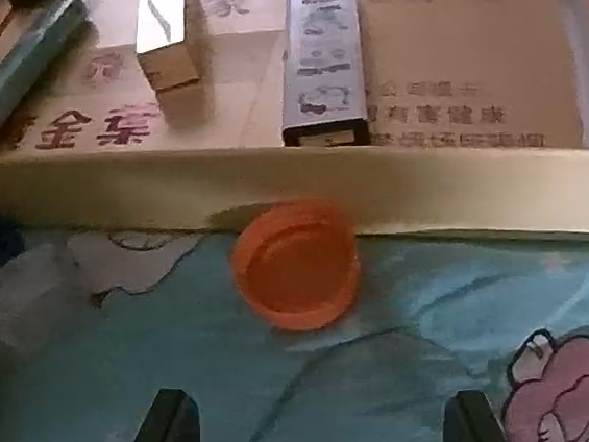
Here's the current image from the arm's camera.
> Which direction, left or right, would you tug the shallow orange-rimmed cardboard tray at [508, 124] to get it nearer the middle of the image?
left
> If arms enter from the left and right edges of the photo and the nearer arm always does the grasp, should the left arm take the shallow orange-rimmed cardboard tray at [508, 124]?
no
